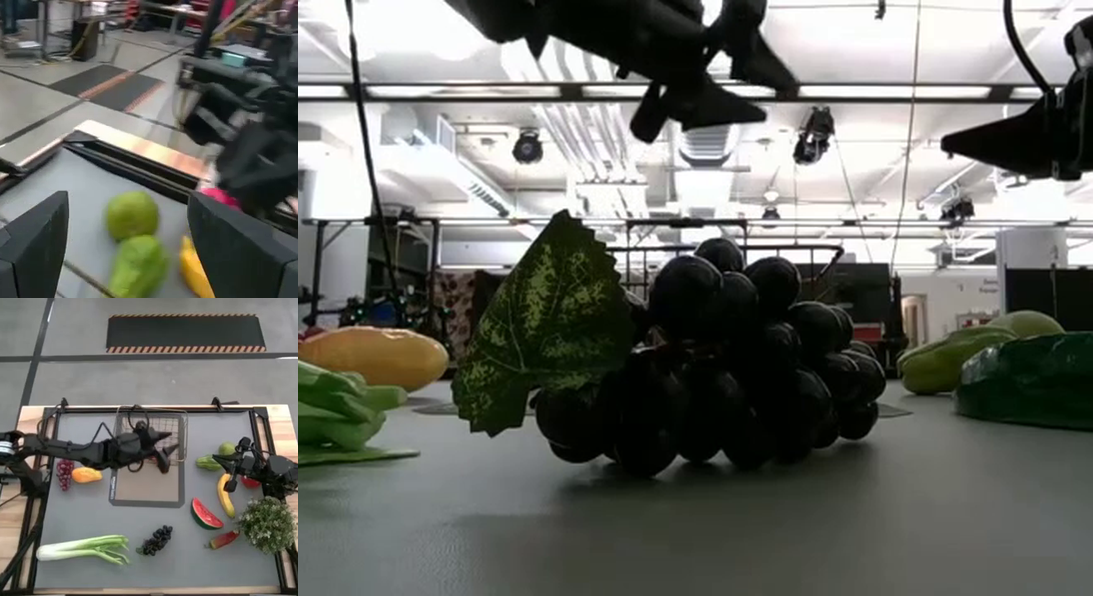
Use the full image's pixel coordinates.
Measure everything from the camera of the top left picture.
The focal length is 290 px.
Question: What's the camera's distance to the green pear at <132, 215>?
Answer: That's 392 mm.

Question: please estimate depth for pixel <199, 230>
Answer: It's roughly 99 mm from the lens.

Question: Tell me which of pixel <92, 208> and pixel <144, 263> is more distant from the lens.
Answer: The more distant is pixel <92, 208>.

